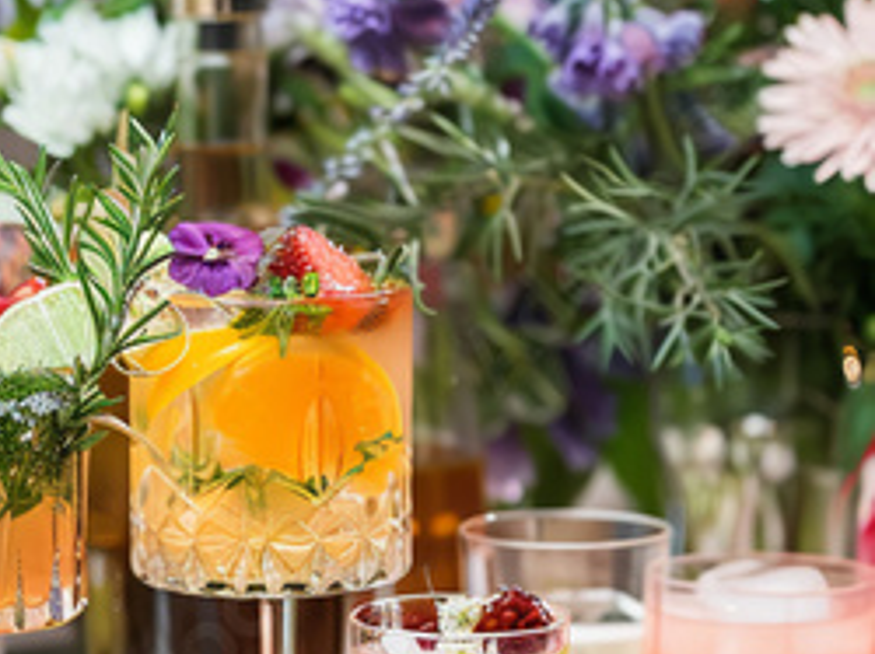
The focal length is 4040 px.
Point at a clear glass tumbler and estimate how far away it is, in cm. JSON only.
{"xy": [596, 645], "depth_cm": 142.2}
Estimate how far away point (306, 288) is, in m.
1.28
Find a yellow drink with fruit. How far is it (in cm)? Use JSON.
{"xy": [278, 435], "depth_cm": 129.2}
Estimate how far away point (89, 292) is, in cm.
123.8
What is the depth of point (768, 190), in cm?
149.7
